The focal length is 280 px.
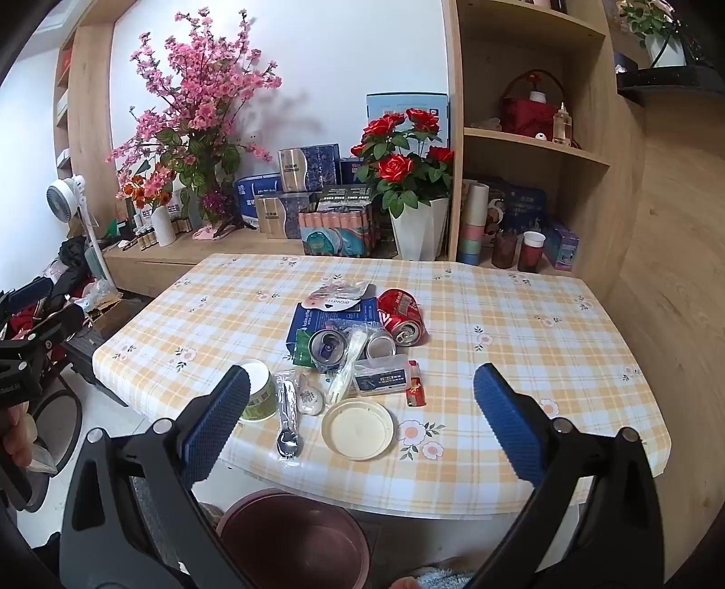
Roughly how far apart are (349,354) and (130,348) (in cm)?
51.5

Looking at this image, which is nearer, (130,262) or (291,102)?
(291,102)

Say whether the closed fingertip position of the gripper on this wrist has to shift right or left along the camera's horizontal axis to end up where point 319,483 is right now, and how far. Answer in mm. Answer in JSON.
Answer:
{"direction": "left", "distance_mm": 54}

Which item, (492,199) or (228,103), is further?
(228,103)

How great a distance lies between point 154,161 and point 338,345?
1143 millimetres

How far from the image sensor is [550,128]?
1.868ft

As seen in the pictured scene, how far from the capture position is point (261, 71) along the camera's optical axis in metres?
0.834

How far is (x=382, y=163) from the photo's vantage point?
1.971ft

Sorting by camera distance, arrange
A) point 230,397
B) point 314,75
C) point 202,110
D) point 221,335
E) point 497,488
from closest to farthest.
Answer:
point 230,397
point 497,488
point 221,335
point 202,110
point 314,75

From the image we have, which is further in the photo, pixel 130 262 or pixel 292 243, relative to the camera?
pixel 130 262

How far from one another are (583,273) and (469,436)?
2.116 ft

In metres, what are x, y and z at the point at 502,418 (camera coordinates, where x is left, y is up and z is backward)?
(-0.049, -0.045, -0.082)

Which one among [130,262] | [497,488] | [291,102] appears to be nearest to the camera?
[497,488]

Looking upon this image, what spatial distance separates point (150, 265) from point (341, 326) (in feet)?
3.840

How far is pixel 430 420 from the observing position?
1.111 feet

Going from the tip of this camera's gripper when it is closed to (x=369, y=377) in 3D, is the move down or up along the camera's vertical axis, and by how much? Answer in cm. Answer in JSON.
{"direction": "down", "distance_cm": 7.8}

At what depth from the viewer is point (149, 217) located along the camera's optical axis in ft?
4.202

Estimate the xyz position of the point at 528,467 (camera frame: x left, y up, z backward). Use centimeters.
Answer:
(-4.9, -5.3, -6.0)

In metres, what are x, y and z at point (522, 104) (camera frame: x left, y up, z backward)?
(-0.469, 0.549, -0.587)

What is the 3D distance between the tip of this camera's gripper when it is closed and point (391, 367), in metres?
0.236

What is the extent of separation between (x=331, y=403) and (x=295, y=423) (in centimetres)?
6.1

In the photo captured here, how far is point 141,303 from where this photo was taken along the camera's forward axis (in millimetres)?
999

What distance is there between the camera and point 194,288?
0.666 meters

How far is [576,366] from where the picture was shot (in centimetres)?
37.7

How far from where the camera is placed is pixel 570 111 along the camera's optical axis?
1.808 feet

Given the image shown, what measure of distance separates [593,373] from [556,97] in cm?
82.6

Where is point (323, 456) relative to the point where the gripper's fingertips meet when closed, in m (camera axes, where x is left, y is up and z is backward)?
(0.051, -0.170, -0.173)
